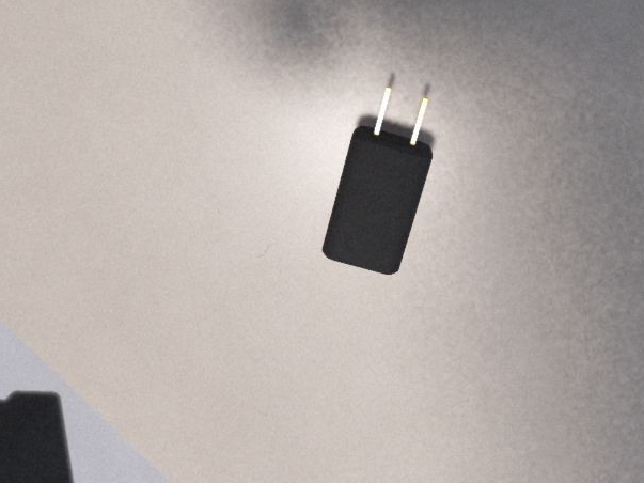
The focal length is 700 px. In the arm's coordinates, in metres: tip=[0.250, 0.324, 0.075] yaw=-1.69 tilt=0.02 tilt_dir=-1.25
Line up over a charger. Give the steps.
Charger: pixel (377, 197)
Spot straight below the gripper: (415, 174)
Error right in the picture ≈ -0.012 m
Error up in the picture ≈ -0.008 m
Picture right, in the arm's axes = (cos(yaw), sin(yaw)) = (cos(-1.69), sin(-1.69)) = (-0.119, -0.993)
Picture up, in the arm's axes = (-sin(yaw), cos(yaw)) = (0.993, -0.119)
Move = error right × picture right + error up × picture up = -0.012 × (-0.119, -0.993) + (-0.008) × (0.993, -0.119) = (-0.007, 0.013) m
Goal = tip + move = (0.250, 0.324) + (-0.007, 0.013) = (0.243, 0.337) m
Distance to move = √((-0.007)² + 0.013²) = 0.015 m
Already lined up (within 0.02 m)? 0.015 < 0.02, so yes
